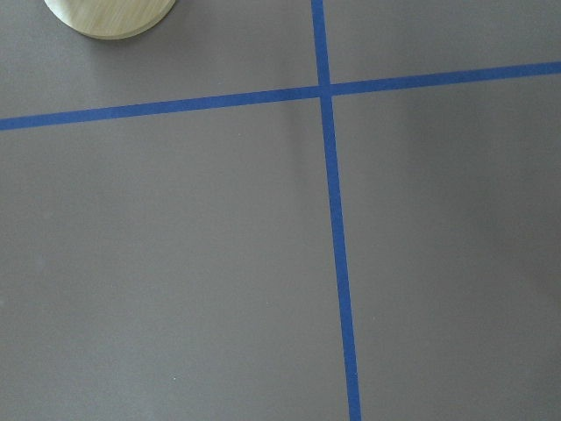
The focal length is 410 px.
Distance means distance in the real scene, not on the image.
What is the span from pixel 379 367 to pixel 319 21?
0.29m

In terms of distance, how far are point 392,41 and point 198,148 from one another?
0.608 ft

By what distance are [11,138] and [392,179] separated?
1.082 ft

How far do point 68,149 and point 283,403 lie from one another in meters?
0.29

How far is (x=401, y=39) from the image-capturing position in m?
0.34

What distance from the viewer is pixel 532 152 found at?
0.34 metres

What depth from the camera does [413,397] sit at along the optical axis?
34.5cm

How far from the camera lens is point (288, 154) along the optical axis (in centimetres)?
34.5

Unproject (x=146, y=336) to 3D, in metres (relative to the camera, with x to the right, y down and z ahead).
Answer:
(-0.116, 0.107, 0.353)

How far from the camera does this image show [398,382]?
346 millimetres

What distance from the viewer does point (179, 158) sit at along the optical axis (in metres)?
0.35

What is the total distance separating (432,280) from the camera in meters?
0.34

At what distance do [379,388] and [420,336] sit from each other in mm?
57

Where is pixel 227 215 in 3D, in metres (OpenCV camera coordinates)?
(-0.046, 0.002, 0.348)

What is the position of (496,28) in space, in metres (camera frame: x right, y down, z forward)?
(0.179, -0.153, 0.336)

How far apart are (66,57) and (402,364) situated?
390mm

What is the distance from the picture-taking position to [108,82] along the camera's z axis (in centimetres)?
34.9

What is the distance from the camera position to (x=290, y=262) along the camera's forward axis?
1.138ft
